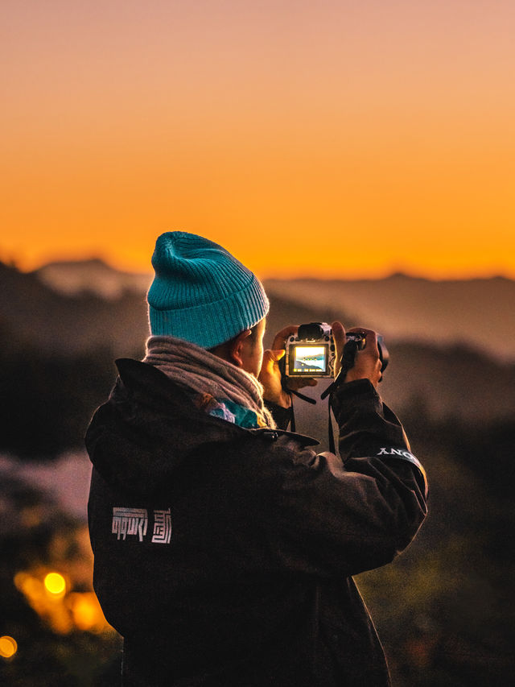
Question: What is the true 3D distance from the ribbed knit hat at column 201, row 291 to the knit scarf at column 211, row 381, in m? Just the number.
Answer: 0.17

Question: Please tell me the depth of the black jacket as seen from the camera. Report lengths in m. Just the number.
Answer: 1.69

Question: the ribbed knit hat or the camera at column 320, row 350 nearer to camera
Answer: ribbed knit hat

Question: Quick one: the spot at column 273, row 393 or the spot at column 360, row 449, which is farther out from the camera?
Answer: spot at column 273, row 393

